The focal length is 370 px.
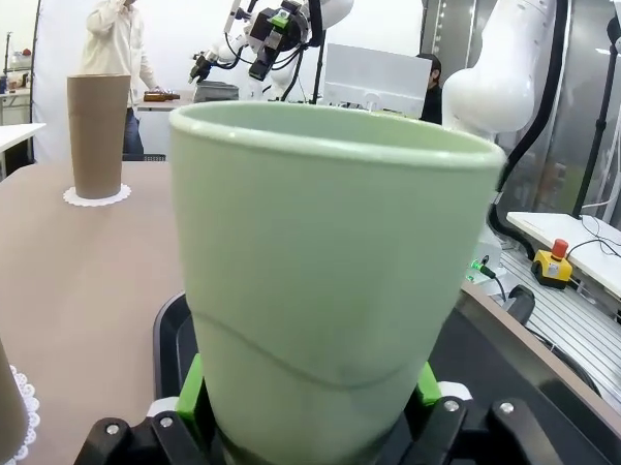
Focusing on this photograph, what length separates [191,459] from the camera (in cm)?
7.7

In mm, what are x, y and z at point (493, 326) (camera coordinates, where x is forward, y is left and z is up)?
(281, -153, -78)

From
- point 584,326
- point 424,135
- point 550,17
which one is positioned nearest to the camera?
point 424,135

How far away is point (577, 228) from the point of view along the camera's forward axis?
2.967 ft

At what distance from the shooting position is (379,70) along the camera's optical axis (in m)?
1.930

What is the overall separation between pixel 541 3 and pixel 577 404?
589 millimetres

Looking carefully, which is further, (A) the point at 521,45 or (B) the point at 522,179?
(B) the point at 522,179

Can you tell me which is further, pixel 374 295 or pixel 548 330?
pixel 548 330

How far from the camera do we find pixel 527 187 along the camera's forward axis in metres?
2.756

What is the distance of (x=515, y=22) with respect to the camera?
1.546 ft

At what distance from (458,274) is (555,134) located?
3.125 meters

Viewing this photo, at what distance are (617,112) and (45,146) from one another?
413.6cm

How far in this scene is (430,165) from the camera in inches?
2.12

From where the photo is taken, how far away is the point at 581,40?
2.025 meters

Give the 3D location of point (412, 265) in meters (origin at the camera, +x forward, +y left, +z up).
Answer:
(0.063, -0.018, -0.006)

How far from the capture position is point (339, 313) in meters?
0.065

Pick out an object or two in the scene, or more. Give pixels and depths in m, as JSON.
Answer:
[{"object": "green cup", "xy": [328, 281], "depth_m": 0.061}]

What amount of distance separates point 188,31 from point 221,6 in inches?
12.84
